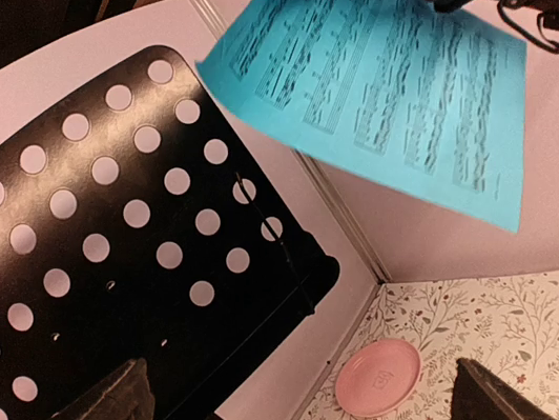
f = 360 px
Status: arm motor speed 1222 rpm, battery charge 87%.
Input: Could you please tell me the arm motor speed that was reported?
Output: The reported arm motor speed is 1222 rpm.
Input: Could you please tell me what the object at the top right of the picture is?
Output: It is a blue sheet of printed music.
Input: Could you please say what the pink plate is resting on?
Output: A pale surface with a leafy pattern
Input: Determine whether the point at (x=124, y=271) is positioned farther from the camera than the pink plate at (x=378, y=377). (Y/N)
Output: N
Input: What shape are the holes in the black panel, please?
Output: The holes are round.
